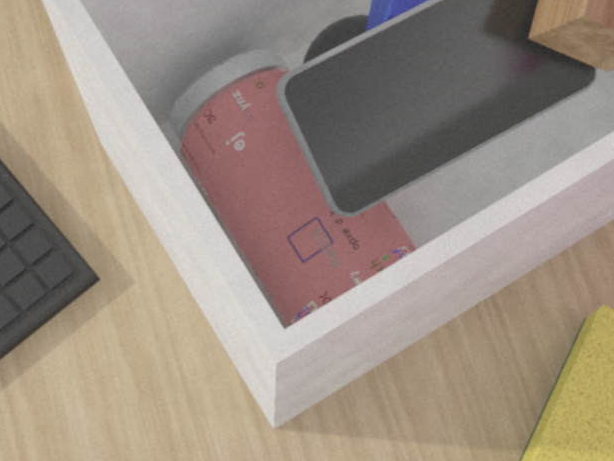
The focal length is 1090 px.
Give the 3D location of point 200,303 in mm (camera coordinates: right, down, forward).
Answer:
(-60, 41, 609)

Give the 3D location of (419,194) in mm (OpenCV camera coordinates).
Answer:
(67, -21, 649)

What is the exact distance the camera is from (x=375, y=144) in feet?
1.62

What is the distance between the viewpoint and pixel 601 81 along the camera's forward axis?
2.211 feet

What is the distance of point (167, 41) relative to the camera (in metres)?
0.57

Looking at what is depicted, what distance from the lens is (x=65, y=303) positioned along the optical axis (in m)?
0.62

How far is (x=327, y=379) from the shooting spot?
542mm

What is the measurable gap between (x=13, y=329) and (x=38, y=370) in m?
0.03

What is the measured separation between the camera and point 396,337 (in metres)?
0.55

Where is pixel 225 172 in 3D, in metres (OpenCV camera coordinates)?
(-0.043, -0.031, 0.576)

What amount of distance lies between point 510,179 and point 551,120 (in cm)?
4.7

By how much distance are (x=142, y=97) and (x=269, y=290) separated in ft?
0.43

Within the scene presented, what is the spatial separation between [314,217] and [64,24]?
170 millimetres

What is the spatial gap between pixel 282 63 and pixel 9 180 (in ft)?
0.57

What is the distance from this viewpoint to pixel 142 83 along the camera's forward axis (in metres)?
0.59

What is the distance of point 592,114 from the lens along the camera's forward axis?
2.190 ft

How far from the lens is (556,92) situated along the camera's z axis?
0.52m
